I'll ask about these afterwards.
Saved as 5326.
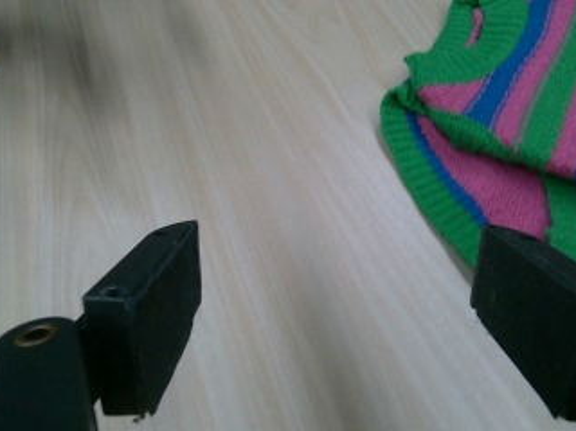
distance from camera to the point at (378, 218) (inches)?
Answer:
About 7.8 in from the camera.
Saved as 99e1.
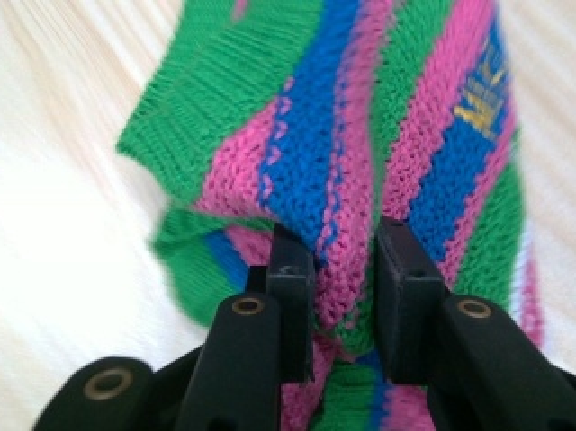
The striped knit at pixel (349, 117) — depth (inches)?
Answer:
That's 3.5 in.
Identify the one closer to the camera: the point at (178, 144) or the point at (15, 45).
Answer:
Going with the point at (178, 144).
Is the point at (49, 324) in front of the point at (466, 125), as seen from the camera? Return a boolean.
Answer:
false
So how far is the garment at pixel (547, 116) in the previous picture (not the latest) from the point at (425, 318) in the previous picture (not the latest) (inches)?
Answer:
Close to 4.8 in.
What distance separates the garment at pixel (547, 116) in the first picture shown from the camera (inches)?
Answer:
Depth: 7.7 in.
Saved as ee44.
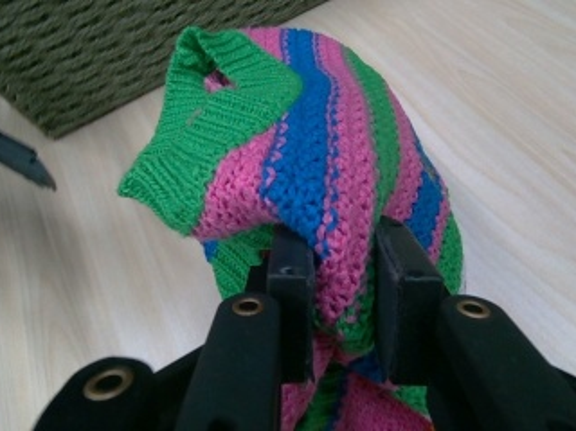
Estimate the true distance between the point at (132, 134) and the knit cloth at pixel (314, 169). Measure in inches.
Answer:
Estimated: 11.4 in.
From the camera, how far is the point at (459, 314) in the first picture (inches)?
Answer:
Its depth is about 6.8 in.
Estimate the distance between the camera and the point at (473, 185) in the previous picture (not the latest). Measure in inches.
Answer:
It's roughly 4.5 in from the lens.
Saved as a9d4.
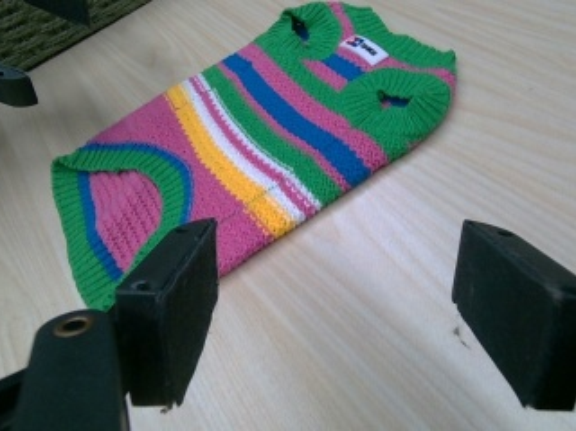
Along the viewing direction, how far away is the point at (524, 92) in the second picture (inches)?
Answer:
Its depth is about 5.8 in.
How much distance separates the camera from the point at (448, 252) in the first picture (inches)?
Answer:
That's 7.4 in.
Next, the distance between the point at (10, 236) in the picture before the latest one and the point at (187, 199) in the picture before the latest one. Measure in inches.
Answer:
roughly 11.3 in
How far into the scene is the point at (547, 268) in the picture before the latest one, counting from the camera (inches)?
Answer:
It's 8.9 in away.
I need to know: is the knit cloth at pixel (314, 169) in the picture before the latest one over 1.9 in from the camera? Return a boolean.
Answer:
true
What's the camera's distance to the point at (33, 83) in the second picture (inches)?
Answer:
Roughly 6.2 in.
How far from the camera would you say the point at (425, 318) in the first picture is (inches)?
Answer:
6.9 in, roughly.
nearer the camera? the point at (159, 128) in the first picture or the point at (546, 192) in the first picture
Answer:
The point at (546, 192) in the first picture, it seems.
